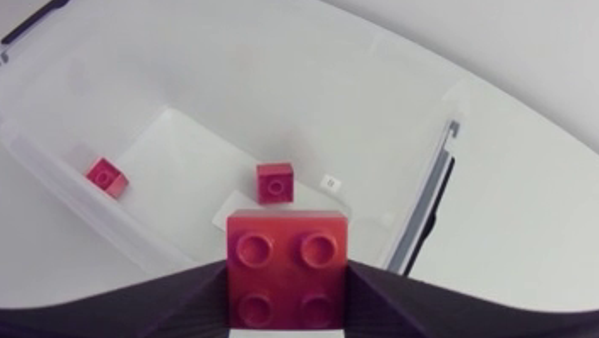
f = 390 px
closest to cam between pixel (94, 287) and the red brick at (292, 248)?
The red brick at (292, 248)
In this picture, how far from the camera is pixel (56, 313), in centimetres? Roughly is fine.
5cm
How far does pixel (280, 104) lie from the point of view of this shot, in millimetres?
372mm
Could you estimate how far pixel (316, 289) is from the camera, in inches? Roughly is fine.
4in
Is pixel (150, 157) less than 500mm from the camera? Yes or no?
Yes
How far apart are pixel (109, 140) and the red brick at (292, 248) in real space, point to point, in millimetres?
341mm
